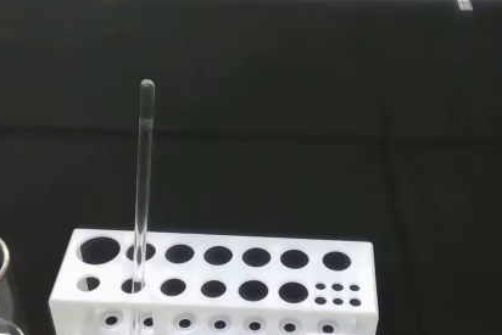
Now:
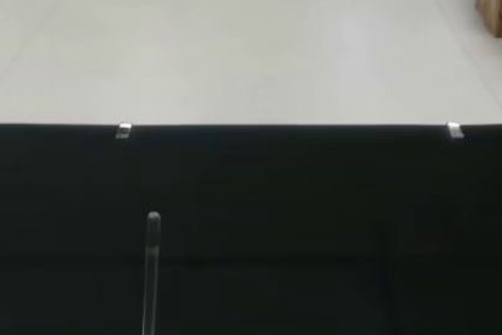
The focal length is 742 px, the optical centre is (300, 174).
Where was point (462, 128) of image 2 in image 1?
[471, 0]
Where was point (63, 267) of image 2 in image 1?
[47, 137]
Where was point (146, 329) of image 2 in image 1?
[140, 206]
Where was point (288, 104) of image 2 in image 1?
out of view
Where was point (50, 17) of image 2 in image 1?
out of view
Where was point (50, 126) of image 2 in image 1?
out of view
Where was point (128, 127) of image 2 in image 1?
out of view
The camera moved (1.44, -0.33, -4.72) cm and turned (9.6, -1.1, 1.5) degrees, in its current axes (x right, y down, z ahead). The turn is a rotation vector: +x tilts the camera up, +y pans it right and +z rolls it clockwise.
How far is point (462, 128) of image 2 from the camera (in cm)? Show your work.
In image 1: (471, 0)
Lens distortion: small
With the camera's turn undone = (471, 0) rotated by (-9.6, 1.1, -1.5) degrees = (479, 122)
Shift in x = 479 − 462 = 17 px
Pixels from centre = 479 − 300 = 179 px
Depth = (focal length × move right − pixels from centre × move ahead) / shift = (742 × 1.44 − 179 × (-4.72)) / 17 = (1068.48 − (-844.88)) / 17 = 1913.36 / 17 = 112.6 cm
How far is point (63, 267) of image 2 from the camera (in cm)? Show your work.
In image 1: (47, 137)
Lens distortion: small
With the camera's turn undone = (47, 137) rotated by (-9.6, 1.1, -1.5) degrees = (62, 268)
Shift in x = 62 − 63 = -1 px, too small to triangulate
Depth ≈ 82.9 cm
